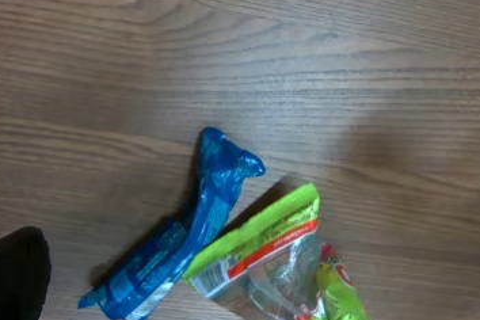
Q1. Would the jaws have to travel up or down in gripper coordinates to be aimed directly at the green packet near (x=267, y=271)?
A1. down

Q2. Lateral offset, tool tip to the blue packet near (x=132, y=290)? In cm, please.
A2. left by 11.1 centimeters

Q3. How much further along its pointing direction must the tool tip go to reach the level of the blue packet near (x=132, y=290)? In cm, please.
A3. 17.1 centimeters

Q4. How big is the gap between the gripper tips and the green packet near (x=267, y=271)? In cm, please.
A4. 27.2 centimeters

